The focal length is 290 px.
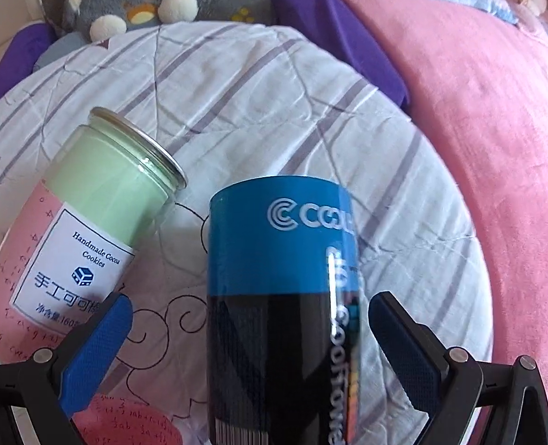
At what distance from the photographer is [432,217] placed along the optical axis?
16.9 cm

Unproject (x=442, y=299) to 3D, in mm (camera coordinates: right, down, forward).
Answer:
(105, 48, 152)

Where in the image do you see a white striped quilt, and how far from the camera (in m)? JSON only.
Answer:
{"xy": [255, 92], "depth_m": 0.189}

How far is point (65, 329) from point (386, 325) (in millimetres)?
136

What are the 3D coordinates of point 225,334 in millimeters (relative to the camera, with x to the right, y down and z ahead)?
(-16, 40, 96)

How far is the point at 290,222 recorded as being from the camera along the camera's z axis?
100mm

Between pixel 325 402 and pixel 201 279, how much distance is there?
0.10 metres

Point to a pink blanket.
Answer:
(511, 167)

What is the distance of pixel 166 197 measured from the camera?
133 millimetres

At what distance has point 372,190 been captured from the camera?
172 millimetres

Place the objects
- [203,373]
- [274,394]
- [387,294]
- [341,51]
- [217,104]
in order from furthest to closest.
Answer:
[341,51] > [217,104] > [203,373] > [387,294] > [274,394]

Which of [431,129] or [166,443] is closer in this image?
[166,443]

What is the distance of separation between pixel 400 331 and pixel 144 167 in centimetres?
12.1

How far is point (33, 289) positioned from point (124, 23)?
69.2 cm

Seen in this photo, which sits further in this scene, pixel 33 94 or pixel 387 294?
pixel 33 94

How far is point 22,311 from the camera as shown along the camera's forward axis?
8.3 centimetres

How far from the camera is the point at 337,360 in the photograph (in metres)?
0.09

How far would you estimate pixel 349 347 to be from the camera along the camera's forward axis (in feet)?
0.31

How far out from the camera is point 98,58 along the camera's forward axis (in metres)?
0.20
